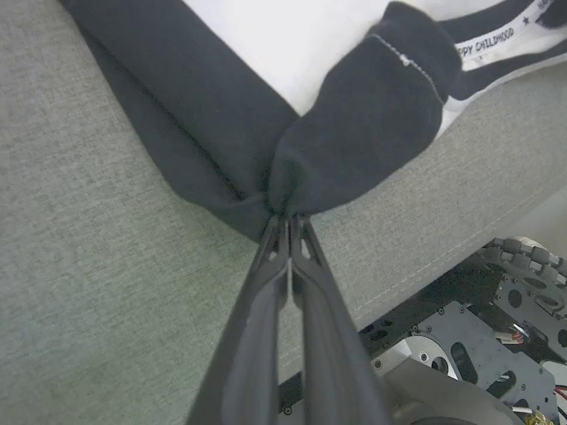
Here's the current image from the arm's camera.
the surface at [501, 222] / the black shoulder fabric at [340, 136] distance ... 0.137 meters
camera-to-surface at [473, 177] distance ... 0.173 meters
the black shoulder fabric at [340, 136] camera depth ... 0.128 meters
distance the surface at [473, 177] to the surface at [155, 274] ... 0.181 meters
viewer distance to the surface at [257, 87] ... 0.124 meters
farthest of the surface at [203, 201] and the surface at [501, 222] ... The surface at [501, 222]
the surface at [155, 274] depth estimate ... 0.118 meters
